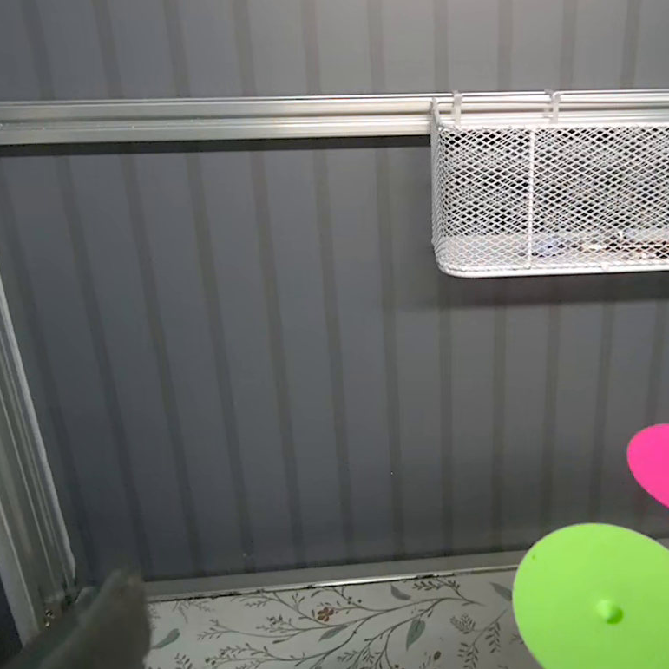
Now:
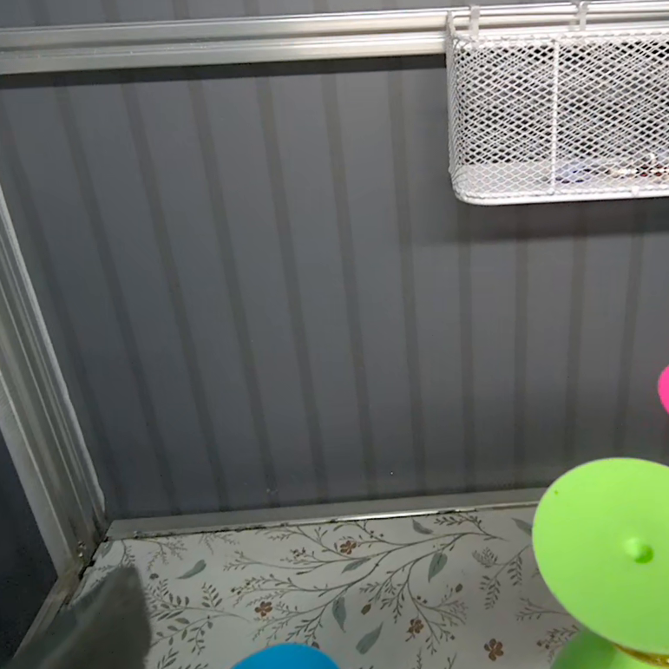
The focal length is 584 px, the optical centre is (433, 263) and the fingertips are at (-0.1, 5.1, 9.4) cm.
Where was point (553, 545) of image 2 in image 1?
[532, 607]
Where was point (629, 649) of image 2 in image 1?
out of view
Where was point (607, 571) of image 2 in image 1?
[582, 631]
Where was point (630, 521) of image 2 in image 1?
[602, 584]
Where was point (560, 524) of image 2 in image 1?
[538, 587]
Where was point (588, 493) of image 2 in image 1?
[564, 557]
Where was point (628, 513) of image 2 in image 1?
[600, 576]
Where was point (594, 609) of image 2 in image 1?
[571, 668]
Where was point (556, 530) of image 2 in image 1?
[534, 593]
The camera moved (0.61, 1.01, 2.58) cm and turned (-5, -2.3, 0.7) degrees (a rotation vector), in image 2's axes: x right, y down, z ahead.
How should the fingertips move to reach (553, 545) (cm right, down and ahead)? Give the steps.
Same point in image 1: (532, 607)
Lens distortion: small
With the camera's turn undone = (532, 607) rotated by (5, 2.3, -0.7) degrees = (555, 543)
Shift in x = 555 - 553 = 2 px, too small to triangulate
Depth by eye: about 21.4 cm
Right of the camera: about 4.4 cm
Down from the camera: about 9.6 cm
Offset = (right, down, depth) - fingertips = (4.4, 9.6, 21.4) - (-0.1, 5.1, 9.4) = (4.5, 4.5, 12.0) cm
Between the fingers? no
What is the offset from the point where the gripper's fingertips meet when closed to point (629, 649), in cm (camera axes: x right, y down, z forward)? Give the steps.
Same point in image 1: out of view, so can't triangulate
Depth by eye: about 18.2 cm
Right of the camera: about 6.1 cm
Down from the camera: about 11.3 cm
Offset = (right, down, depth) - fingertips = (6.1, 11.3, 18.2) - (-0.1, 5.1, 9.4) = (6.2, 6.2, 8.8) cm
Between the fingers? no
